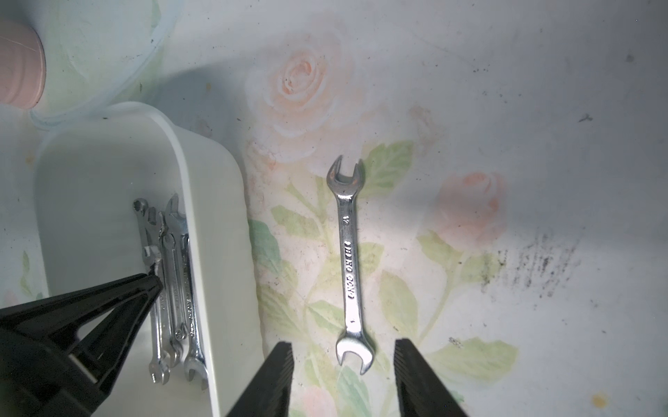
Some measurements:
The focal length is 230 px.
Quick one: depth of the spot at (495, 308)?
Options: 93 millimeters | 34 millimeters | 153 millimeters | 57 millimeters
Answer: 153 millimeters
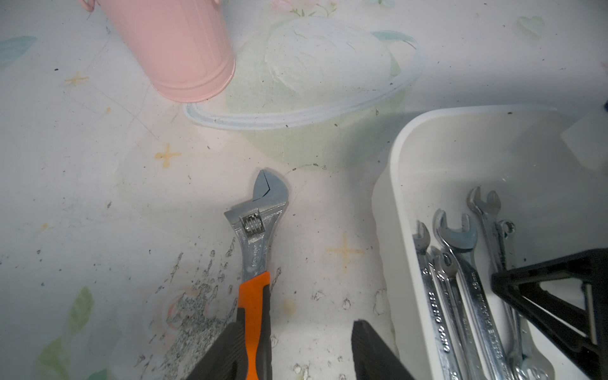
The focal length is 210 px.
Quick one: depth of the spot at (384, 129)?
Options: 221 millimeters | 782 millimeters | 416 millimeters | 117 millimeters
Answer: 221 millimeters
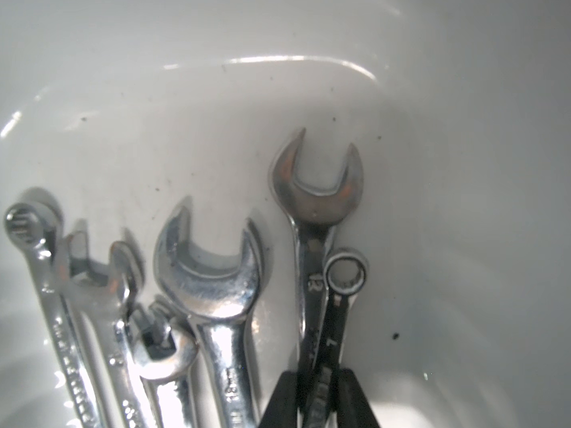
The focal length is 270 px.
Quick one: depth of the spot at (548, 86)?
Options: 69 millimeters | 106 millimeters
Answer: 69 millimeters
